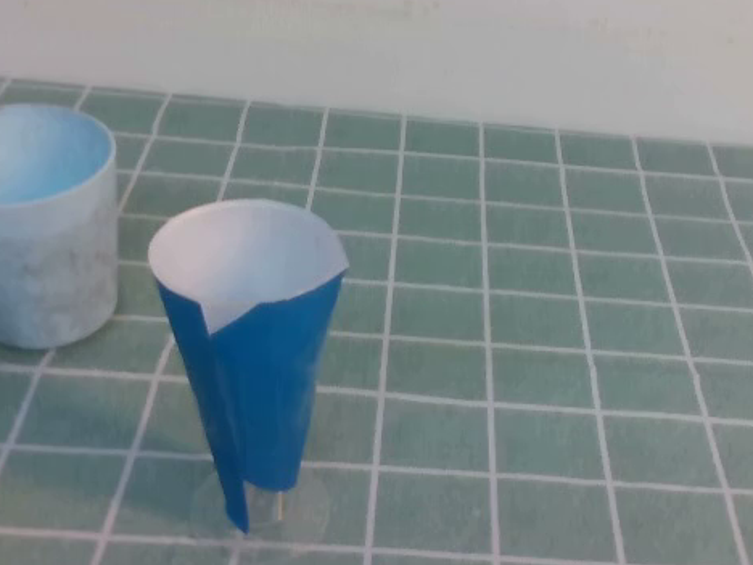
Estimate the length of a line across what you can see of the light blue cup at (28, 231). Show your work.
Real span ~ 10.8 cm
Endpoints: (28, 105), (28, 346)
Apparent span = 346 - 105 = 241 px
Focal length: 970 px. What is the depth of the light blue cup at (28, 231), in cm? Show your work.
Distance = focal length * real span / apparent span = 970 * 10.8 / 241 = 43.5 cm
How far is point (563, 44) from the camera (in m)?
0.60
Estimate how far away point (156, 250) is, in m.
0.30
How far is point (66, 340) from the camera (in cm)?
44.1
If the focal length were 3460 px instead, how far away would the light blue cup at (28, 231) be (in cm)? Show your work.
Distance = focal length * real span / apparent span = 3460 * 10.8 / 241 = 155.1 cm
